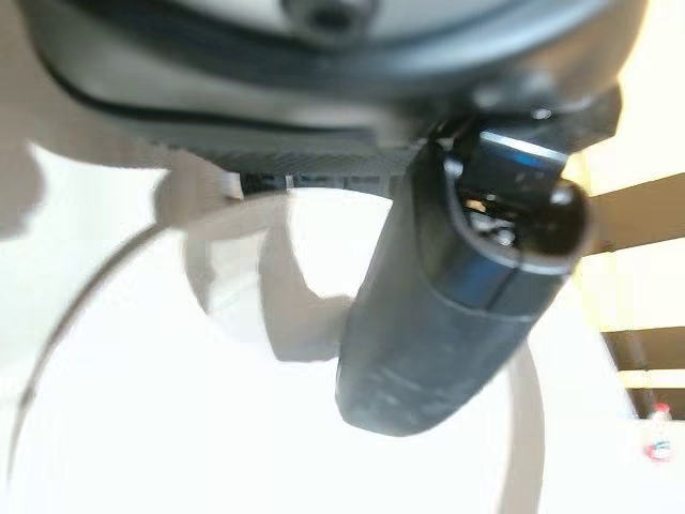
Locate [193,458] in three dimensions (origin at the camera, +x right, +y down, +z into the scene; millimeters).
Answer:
(-57, 65, 115)

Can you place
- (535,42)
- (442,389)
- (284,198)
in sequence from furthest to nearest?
1. (284,198)
2. (442,389)
3. (535,42)

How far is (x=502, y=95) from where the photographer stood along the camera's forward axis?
0.140 feet

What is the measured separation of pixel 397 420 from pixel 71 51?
8.9 cm

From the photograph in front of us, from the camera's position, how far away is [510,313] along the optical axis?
49mm

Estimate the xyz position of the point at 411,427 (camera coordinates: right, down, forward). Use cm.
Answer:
(1.3, 3.8, 7.9)

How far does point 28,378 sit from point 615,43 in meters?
0.172

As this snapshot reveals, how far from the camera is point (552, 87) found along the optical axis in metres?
0.043

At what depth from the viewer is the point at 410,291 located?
0.056 m

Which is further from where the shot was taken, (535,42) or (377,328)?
(377,328)

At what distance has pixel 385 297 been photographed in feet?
0.204

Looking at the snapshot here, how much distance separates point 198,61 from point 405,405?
73 millimetres

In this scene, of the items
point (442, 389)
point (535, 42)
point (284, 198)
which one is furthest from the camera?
point (284, 198)

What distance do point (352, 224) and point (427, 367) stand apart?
0.077m

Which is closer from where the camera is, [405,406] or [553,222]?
[553,222]

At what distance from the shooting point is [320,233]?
125 millimetres

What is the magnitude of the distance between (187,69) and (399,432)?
0.085m

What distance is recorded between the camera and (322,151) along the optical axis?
0.059m

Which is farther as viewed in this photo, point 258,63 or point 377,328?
point 377,328

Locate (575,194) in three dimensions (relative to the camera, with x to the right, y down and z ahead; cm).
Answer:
(3.3, -1.2, 4.9)

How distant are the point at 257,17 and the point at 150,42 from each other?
0.56 inches

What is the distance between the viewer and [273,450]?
4.76 inches

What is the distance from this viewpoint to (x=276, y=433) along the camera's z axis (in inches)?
4.83
